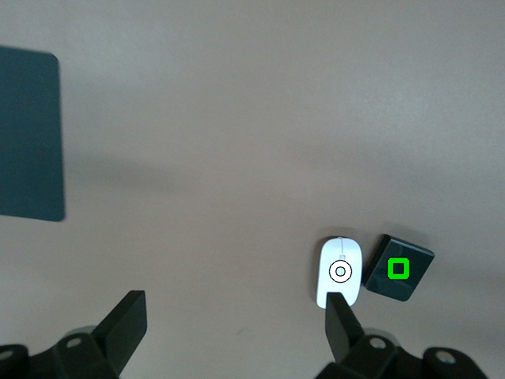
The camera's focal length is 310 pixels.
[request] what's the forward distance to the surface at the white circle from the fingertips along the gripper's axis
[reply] 24.0 centimeters
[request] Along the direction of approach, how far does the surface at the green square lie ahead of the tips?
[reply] 25.4 centimeters
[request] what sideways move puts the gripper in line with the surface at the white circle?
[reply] right by 12.4 centimeters
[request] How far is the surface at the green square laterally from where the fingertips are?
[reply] right by 21.0 centimeters
